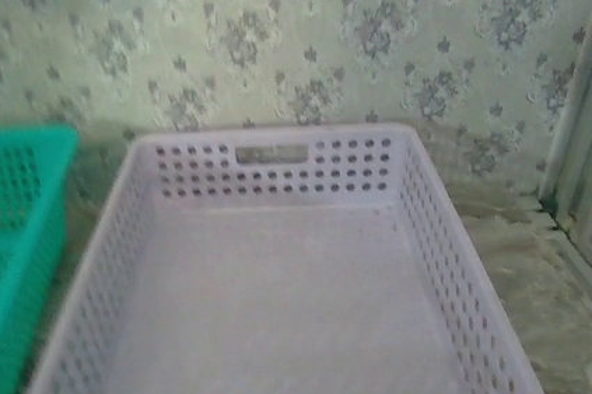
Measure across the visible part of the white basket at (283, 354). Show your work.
Actual size ≈ 25.3 cm
Opposite edges: (57, 323), (513, 331)
Size in the image = √((513 − 57)² + (331 − 323)²) = 456 px
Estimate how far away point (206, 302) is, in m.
0.44
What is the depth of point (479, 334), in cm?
31.9
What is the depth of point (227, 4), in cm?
45.8
